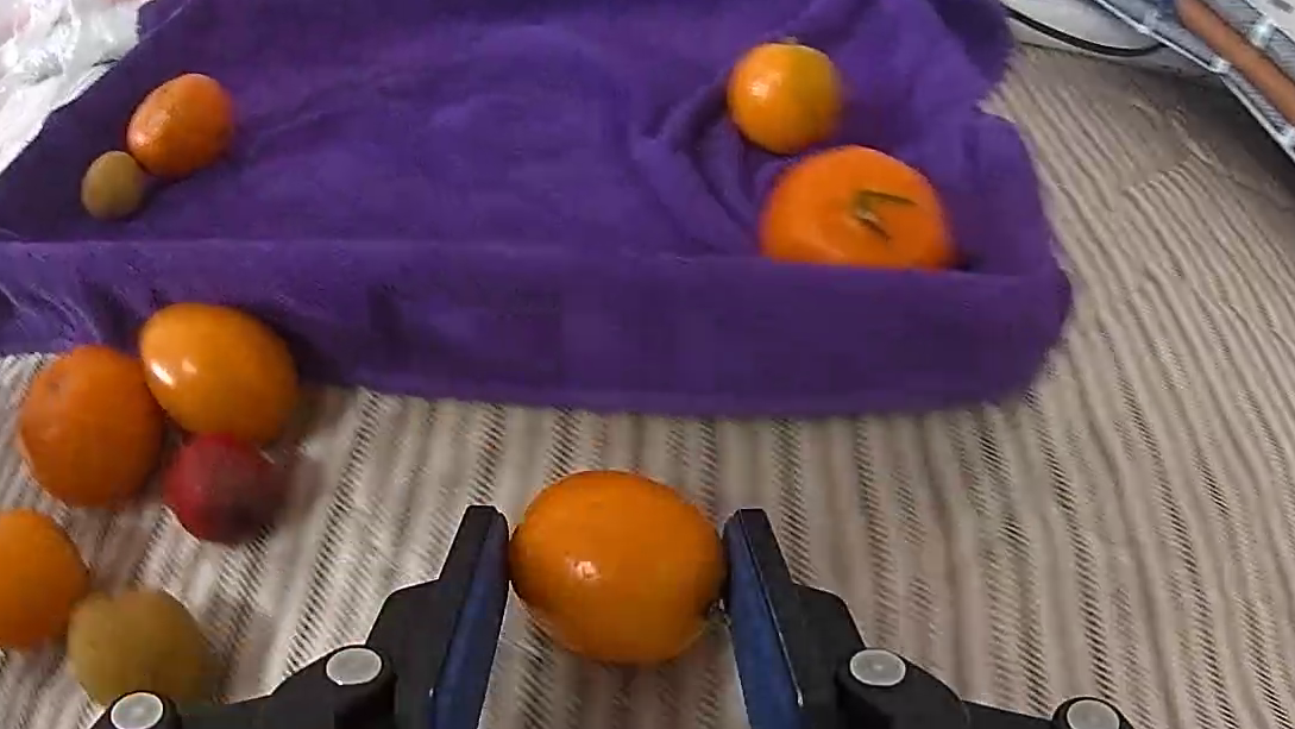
If the robot picked up the small orange at column 616, row 561, it would carry it to the smooth orange at column 88, row 416 by moving it to the left in the frame.
For the small orange at column 616, row 561 versus the smooth orange at column 88, row 416 in the camera frame, the vertical direction is down.
